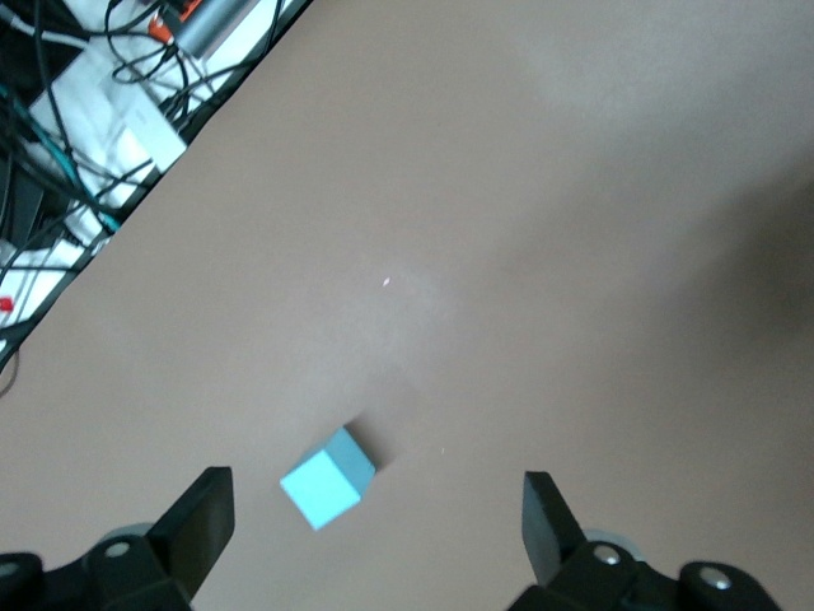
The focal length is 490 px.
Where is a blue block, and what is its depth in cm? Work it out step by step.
Location: (328, 480)
Edge pixels: (296, 505), (364, 453)
Size in the image = √((364 - 296)² + (505 - 453)²) = 86 px
Physical size ≈ 8.3 cm
Distance from the camera = focal length · physical size / size in the image = 490 · 8.3 / 86 = 47.3 cm
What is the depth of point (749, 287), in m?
0.434
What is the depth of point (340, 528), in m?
0.537
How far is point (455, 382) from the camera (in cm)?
49.2
